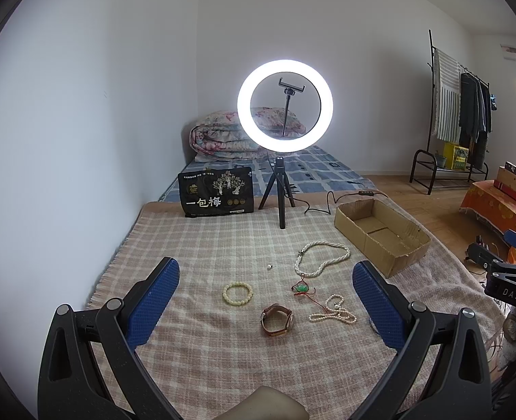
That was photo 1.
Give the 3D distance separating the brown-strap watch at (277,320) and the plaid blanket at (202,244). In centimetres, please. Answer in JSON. {"result_cm": 28.6}
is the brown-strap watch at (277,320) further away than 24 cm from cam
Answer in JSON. {"result": true}
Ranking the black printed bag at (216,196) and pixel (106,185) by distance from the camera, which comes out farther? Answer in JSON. {"result": "black printed bag at (216,196)"}
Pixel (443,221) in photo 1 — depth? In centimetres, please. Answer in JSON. {"result_cm": 110.0}
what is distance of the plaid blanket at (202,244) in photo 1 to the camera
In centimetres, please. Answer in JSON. {"result_cm": 53.3}
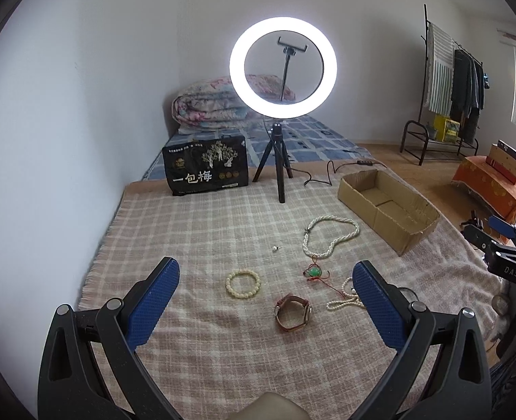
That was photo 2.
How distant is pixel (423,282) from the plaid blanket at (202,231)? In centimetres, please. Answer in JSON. {"result_cm": 48.8}
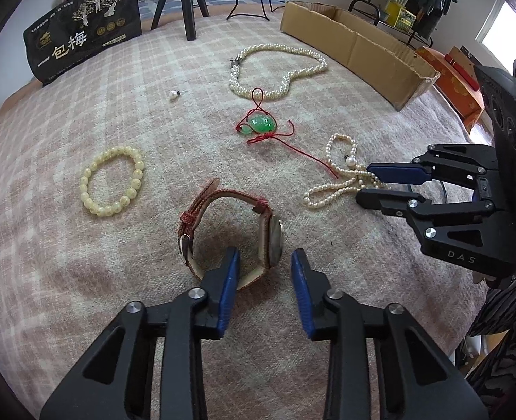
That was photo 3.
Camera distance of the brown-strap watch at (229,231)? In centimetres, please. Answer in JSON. {"result_cm": 12.9}
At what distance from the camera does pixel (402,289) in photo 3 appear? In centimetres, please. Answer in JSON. {"result_cm": 12.6}
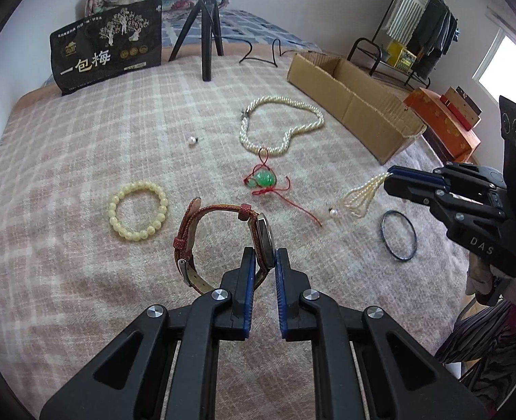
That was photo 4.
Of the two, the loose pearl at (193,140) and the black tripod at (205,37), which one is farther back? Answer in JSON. {"result": "black tripod"}
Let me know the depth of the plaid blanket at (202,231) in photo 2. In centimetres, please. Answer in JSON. {"result_cm": 45.7}
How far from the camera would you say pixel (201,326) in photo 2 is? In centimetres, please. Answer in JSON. {"result_cm": 27.9}
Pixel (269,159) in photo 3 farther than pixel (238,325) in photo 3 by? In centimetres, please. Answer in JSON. {"result_cm": 4.3}
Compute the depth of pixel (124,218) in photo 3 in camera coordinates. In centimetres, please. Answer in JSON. {"result_cm": 12.2}
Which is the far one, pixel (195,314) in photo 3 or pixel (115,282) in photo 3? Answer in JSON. {"result": "pixel (115,282) in photo 3"}
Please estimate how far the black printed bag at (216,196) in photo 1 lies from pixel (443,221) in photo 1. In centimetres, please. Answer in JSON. {"result_cm": 157.4}
